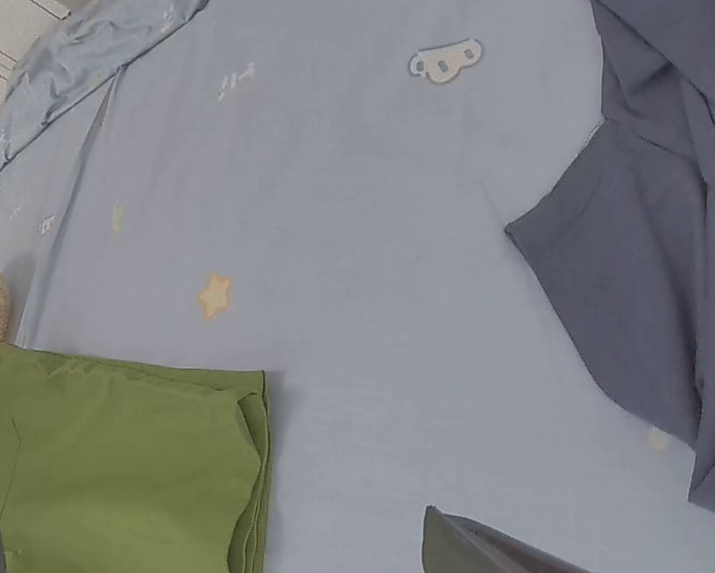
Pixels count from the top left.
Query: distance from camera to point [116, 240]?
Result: 44.4 centimetres
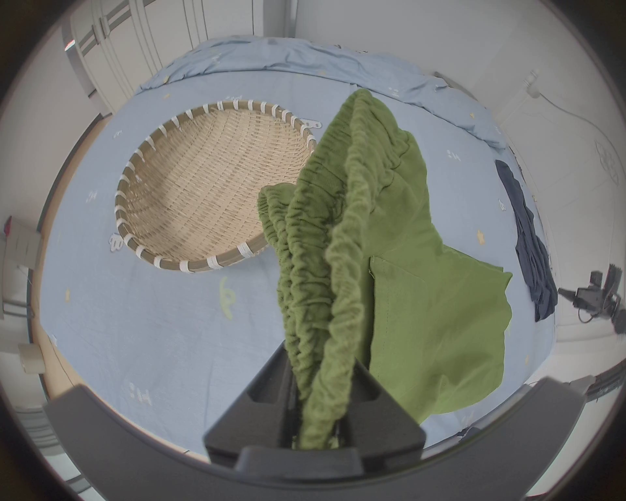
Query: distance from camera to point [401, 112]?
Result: 36.6 centimetres
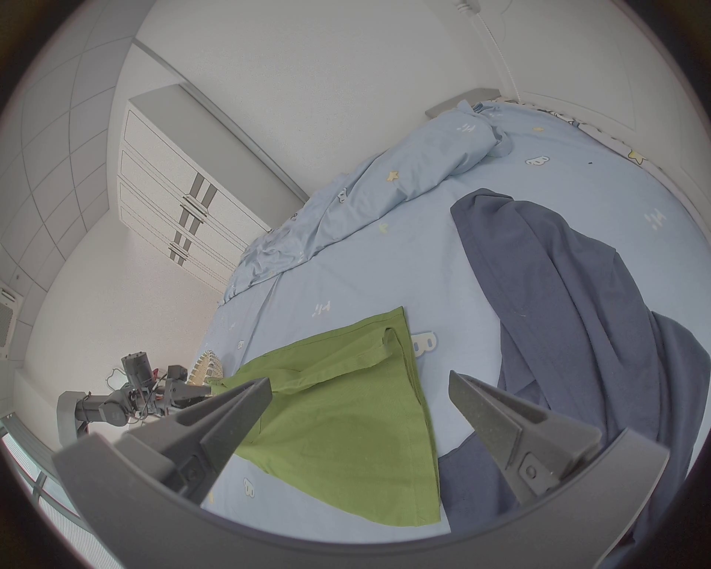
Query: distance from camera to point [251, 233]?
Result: 132.4 centimetres
